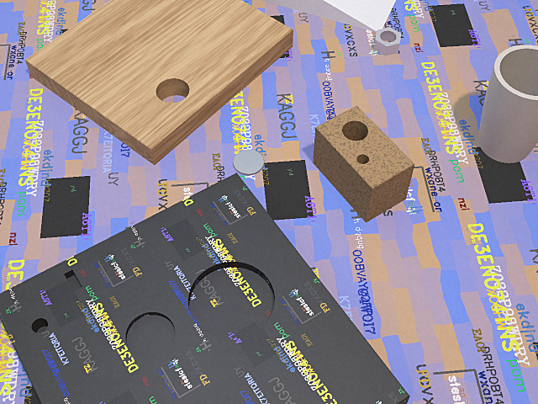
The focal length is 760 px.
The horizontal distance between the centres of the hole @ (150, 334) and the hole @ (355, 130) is 184 millimeters.
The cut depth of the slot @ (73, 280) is 6 millimeters.
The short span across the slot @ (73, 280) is 6 millimeters.
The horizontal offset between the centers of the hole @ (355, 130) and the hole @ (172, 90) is 138 millimeters.
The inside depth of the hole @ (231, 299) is 7 millimeters.
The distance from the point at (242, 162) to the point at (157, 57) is 109 millimeters.
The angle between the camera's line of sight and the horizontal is 55 deg.
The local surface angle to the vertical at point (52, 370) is 90 deg.
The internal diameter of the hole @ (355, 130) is 17 millimeters.
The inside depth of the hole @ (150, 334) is 4 millimeters.
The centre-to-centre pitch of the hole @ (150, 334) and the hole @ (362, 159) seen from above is 170 millimeters.
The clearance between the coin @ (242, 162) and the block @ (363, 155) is 34 millimeters.
